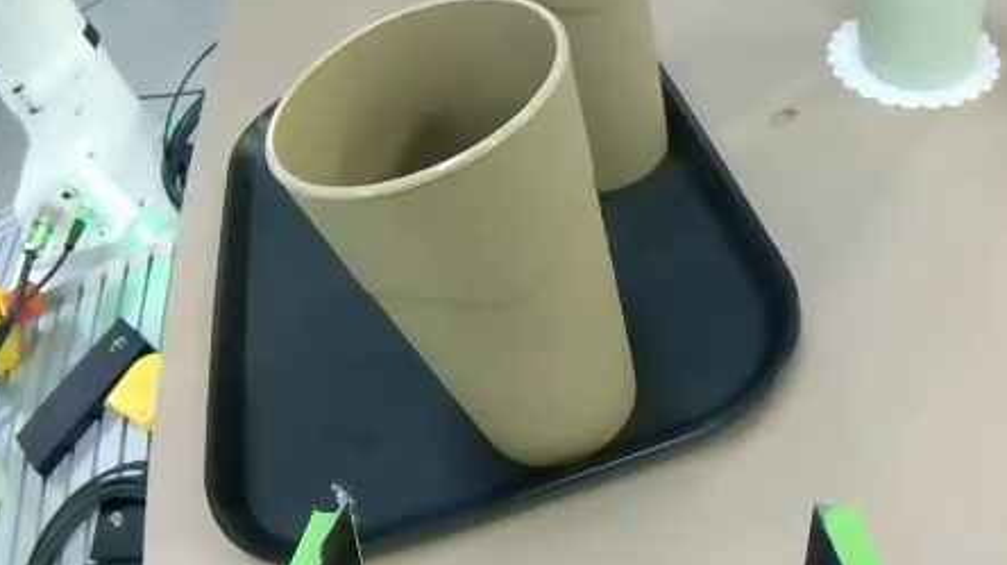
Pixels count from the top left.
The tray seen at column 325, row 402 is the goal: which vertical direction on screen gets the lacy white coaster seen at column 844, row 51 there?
down

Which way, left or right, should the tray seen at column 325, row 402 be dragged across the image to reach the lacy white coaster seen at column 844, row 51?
right

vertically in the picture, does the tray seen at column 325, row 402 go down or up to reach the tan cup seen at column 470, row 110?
up

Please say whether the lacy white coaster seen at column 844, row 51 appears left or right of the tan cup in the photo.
right

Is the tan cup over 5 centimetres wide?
Yes

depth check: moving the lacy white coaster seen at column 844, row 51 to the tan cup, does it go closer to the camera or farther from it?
closer

